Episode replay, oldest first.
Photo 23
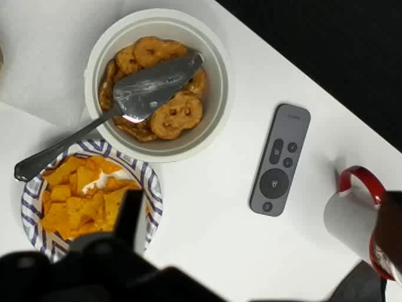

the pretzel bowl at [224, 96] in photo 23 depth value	49.7 centimeters.
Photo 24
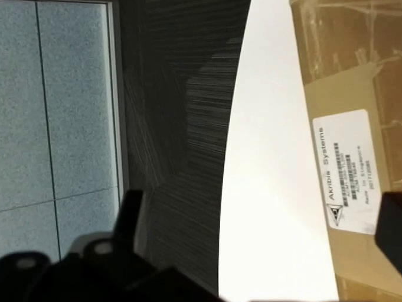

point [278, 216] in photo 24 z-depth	42.0 centimeters.
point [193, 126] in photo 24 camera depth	189.8 centimeters.
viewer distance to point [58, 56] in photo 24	224.8 centimeters.
